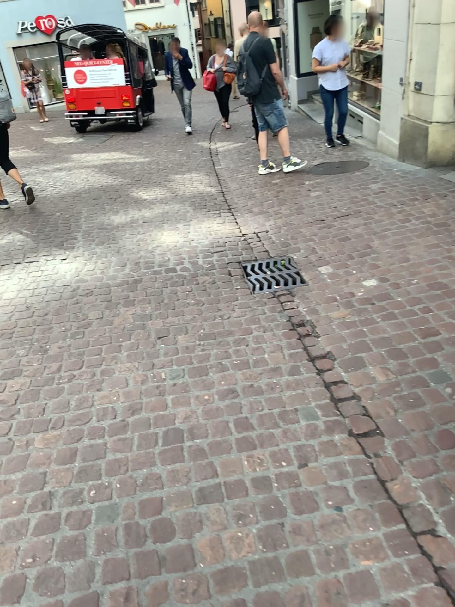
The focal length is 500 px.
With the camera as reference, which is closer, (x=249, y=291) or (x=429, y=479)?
(x=429, y=479)

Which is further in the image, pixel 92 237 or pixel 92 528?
pixel 92 237

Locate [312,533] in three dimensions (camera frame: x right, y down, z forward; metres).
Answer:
(0.28, 0.77, 1.63)

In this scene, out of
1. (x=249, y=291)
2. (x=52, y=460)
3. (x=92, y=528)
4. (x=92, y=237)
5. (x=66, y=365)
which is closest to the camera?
(x=92, y=528)

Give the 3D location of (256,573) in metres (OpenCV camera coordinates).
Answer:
(0.09, 0.84, 1.53)

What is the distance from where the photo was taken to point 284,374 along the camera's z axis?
7.89ft

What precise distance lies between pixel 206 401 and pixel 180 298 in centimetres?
104

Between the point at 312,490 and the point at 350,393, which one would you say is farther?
the point at 350,393

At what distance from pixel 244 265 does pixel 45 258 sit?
158 centimetres

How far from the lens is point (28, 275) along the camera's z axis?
364 centimetres

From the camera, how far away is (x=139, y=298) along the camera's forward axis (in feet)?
10.5

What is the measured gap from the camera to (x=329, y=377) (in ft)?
7.73

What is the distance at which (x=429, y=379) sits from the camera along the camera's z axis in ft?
7.29

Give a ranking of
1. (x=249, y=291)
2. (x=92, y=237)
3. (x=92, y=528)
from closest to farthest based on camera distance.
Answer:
(x=92, y=528), (x=249, y=291), (x=92, y=237)

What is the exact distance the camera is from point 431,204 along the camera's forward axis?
164 inches

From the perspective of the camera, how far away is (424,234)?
143 inches

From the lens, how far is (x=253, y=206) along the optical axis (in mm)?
4758

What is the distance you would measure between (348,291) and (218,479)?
1.60 m

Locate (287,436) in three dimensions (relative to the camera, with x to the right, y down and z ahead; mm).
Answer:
(243, 562, 2031)

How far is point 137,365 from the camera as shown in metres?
2.54

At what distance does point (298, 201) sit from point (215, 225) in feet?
2.87

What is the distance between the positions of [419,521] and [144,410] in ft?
3.85

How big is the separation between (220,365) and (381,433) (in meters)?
0.85
